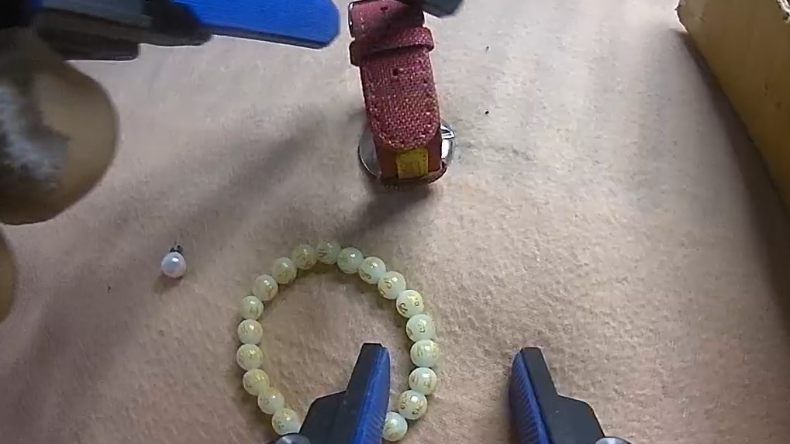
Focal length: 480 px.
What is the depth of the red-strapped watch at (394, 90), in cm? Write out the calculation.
True size: about 1.8 cm
Opposite edges: (363, 94), (435, 87)
Apparent size = sqrt((435 - 363)^2 + (94 - 87)^2) = 72 px
Distance = focal length * true size / apparent size = 480 * 1.8 / 72 = 12.0 cm
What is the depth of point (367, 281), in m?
0.137
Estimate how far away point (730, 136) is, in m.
0.149
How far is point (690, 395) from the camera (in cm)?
11.2
